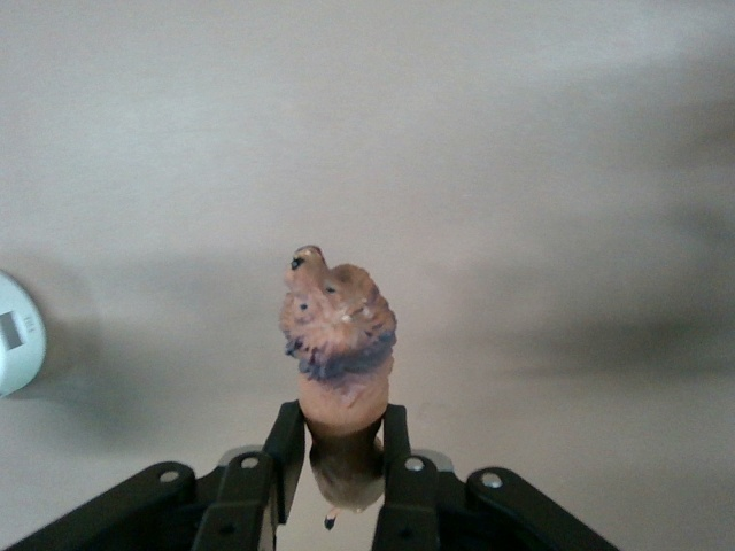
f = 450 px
Q: What distance is the point at [465, 192] from the camera at (centimetres)? Just the number.
A: 29.7
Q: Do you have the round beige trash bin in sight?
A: no
Q: Point to the orange-brown lion statue, then give the depth in centimetres.
A: [339, 326], 12.0 centimetres
